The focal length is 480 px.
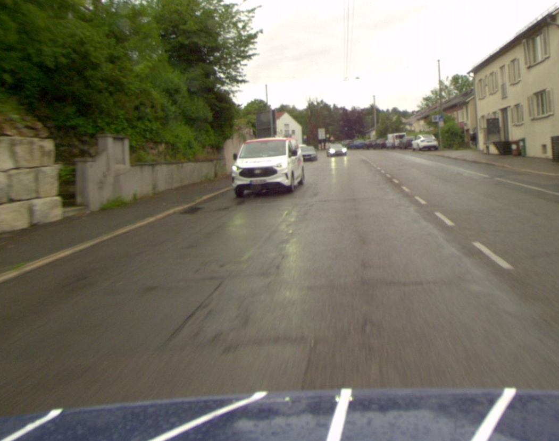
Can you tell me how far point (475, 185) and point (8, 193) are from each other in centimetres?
1236

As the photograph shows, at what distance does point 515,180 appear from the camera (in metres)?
15.2

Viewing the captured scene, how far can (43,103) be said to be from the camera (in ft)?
55.2

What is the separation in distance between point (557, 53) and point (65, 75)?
19459 millimetres

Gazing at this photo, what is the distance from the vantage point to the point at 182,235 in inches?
415

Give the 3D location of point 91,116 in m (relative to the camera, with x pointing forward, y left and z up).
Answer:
(16.18, 5.86, 3.45)

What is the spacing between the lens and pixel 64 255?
357 inches

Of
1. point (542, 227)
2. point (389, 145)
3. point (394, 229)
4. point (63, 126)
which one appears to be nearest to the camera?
point (542, 227)

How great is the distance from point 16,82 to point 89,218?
5982 millimetres

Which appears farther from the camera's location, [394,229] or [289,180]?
[289,180]

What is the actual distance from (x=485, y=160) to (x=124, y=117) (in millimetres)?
17641

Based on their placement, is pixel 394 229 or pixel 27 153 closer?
pixel 394 229

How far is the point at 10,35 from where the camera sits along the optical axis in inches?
482

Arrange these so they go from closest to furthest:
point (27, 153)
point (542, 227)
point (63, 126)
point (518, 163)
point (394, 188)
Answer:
point (542, 227) < point (27, 153) < point (394, 188) < point (63, 126) < point (518, 163)

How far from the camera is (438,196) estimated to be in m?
13.1

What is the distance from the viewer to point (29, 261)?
8.78 m

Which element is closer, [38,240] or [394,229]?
[394,229]

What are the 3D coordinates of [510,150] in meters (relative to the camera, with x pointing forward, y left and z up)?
(27.63, -14.22, 4.24)

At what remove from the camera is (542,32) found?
20.5 meters

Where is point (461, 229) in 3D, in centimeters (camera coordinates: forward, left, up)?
(855, -337, -16)

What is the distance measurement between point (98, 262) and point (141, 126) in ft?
30.8

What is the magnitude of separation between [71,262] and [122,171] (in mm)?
7117

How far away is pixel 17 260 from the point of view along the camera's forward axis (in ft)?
29.4
